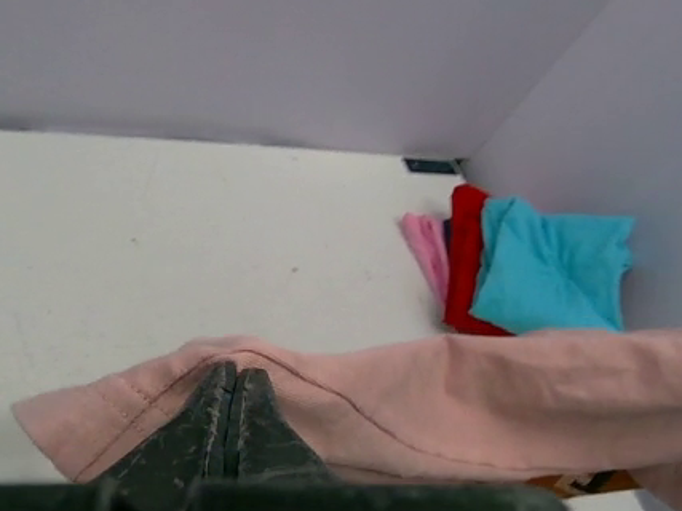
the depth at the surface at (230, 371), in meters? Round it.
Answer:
Roughly 0.14 meters.
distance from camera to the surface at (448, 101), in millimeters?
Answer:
Roughly 1010 millimeters.
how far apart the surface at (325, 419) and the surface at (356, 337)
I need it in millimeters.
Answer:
Roughly 605 millimeters.
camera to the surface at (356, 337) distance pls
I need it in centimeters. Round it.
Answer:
Roughly 79 centimeters.
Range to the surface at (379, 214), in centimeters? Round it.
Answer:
Roughly 95 centimeters.
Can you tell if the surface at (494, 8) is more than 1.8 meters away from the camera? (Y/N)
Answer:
N.
